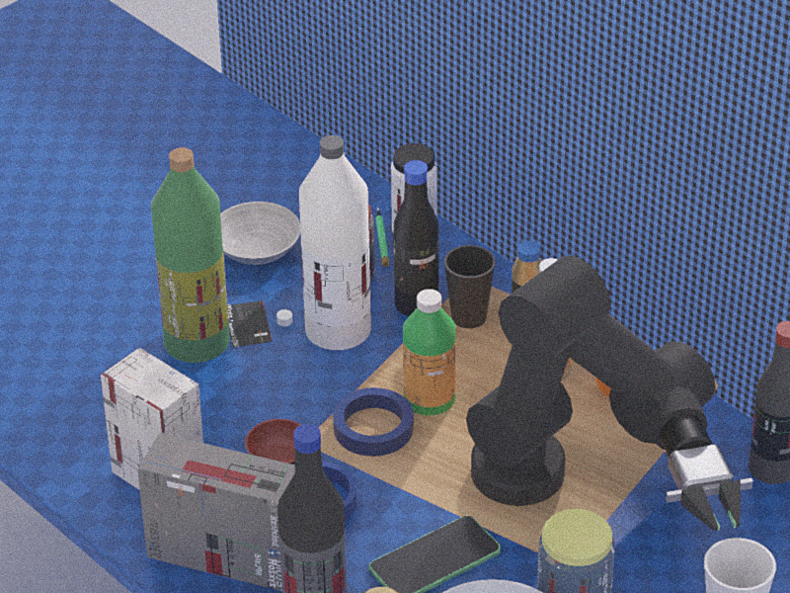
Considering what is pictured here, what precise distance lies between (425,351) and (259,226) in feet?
1.490

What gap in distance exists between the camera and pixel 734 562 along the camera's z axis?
293.4 cm

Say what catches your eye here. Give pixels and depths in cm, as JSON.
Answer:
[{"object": "box", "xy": [213, 509], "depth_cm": 295.4}, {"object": "jar", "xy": [576, 553], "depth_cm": 289.9}]

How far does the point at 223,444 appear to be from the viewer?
10.502ft

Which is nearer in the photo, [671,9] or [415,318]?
[415,318]

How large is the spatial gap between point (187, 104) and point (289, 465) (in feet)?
3.146

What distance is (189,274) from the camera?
126.77 inches

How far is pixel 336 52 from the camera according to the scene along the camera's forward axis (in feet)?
13.498

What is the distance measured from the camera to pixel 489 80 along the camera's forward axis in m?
3.833

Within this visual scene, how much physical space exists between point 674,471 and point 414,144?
0.705 m

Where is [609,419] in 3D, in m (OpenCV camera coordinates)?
(0.276, 0.158, 3.227)

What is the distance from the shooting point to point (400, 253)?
3322 millimetres

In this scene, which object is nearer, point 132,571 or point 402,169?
point 132,571

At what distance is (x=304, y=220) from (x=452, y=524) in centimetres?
44.3

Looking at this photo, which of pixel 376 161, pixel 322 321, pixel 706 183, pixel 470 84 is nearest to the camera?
pixel 322 321

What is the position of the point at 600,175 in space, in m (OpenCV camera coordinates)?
(0.306, -0.180, 3.733)

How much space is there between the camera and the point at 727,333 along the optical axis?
368.1 centimetres

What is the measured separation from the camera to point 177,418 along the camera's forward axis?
3.039 m
